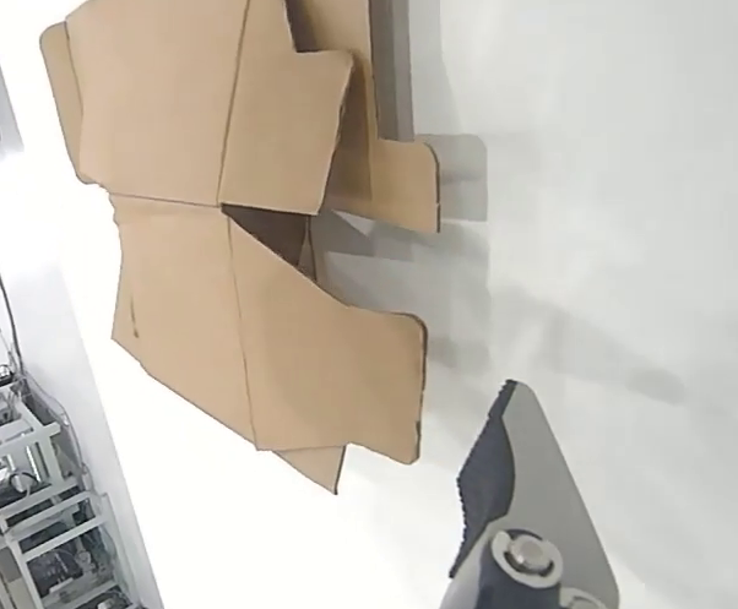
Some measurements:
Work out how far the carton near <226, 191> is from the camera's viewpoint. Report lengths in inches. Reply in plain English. The carton near <226, 191> appears at a camera distance of 6.3in.
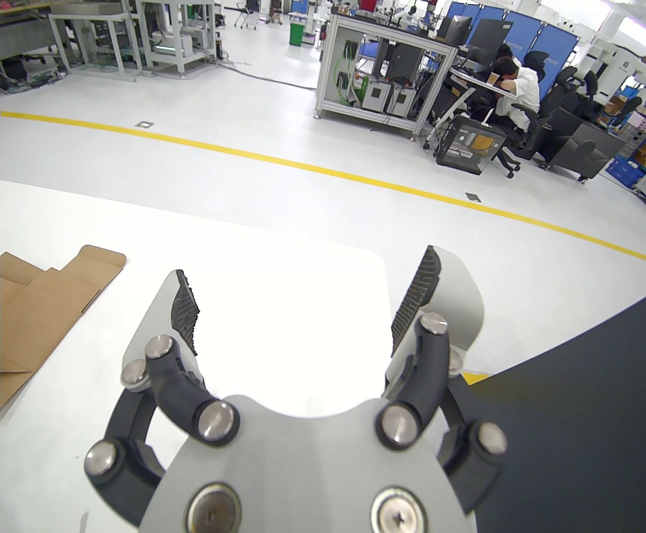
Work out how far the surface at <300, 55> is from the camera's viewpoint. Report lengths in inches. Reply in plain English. The surface at <300, 55> appears at a camera distance of 190.6in.
